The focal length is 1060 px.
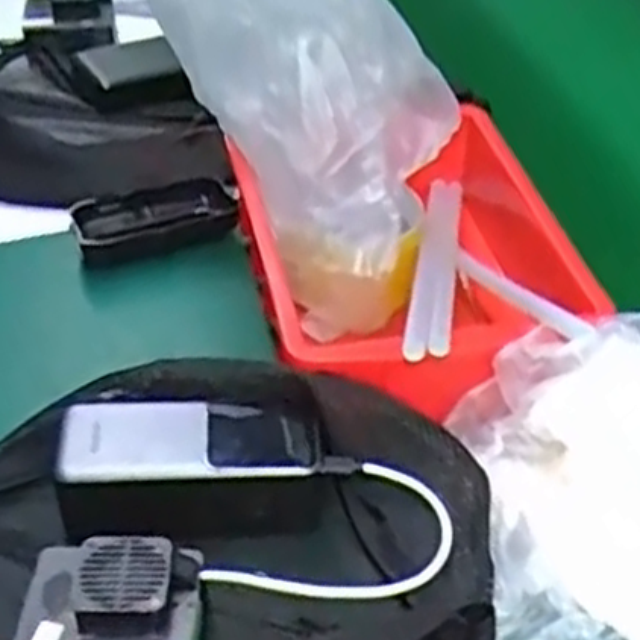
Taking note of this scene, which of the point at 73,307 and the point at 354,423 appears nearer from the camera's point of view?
the point at 354,423

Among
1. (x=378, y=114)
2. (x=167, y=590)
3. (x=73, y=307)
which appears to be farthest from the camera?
(x=73, y=307)

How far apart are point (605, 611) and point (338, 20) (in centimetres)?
35.4

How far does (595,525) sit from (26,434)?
1.007 feet

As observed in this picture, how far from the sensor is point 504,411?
0.541 m

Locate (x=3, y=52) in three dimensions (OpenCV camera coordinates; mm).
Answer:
(-262, -221, 899)

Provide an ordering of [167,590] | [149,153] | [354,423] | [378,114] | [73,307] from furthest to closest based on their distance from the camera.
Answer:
1. [149,153]
2. [73,307]
3. [378,114]
4. [354,423]
5. [167,590]

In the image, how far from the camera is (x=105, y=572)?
465 mm

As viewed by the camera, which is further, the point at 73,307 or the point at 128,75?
the point at 128,75

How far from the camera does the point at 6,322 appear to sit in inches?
27.73

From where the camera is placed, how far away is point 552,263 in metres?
0.732

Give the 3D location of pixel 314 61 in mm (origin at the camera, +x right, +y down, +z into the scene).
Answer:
(-3, -138, 584)

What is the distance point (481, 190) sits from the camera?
730 millimetres

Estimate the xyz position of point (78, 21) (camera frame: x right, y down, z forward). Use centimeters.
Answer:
(-20.4, -25.0, 91.6)

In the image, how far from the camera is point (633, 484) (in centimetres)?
55.0

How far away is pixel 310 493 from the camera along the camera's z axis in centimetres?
53.3

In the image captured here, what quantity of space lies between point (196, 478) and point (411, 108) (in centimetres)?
24.6

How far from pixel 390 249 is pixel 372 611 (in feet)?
0.752

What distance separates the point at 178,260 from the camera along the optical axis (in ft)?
2.342

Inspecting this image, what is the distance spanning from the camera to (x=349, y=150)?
59.3cm

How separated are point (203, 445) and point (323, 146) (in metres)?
0.179

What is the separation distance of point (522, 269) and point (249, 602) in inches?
14.27

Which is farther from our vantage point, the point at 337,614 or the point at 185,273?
the point at 185,273
